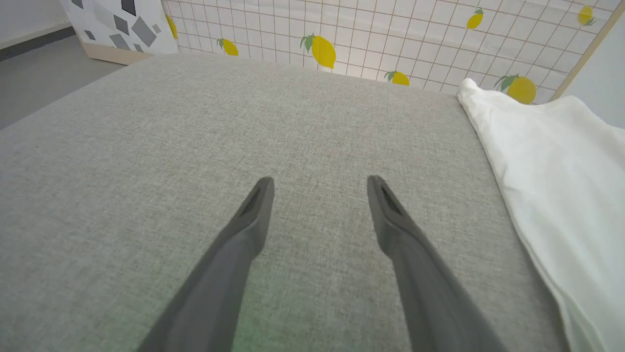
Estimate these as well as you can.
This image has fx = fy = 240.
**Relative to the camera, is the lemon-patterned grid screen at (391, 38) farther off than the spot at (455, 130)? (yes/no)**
yes

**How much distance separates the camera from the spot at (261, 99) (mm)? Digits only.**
239

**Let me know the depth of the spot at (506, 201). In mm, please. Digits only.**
148

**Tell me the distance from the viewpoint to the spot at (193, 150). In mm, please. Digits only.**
177

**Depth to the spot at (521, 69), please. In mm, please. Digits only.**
636

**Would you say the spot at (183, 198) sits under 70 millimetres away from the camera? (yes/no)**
no

